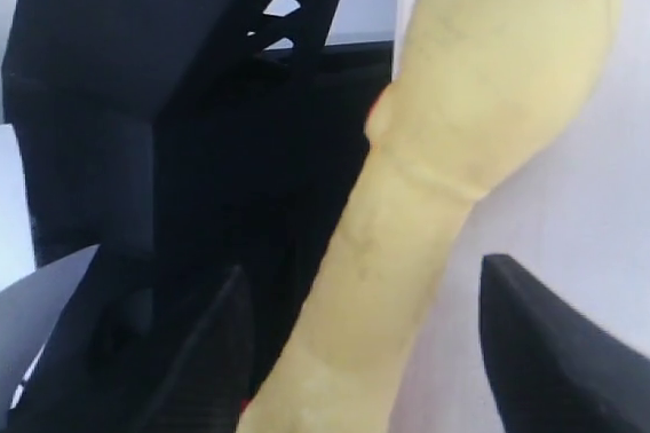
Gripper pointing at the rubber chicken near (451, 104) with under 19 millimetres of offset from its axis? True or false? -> False.
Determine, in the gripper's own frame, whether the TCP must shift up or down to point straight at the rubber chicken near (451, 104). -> Up.
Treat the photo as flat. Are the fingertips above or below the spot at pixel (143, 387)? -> Above.
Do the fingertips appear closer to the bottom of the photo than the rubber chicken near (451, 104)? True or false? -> True.
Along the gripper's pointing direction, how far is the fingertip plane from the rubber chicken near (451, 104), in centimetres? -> 0.5 centimetres.
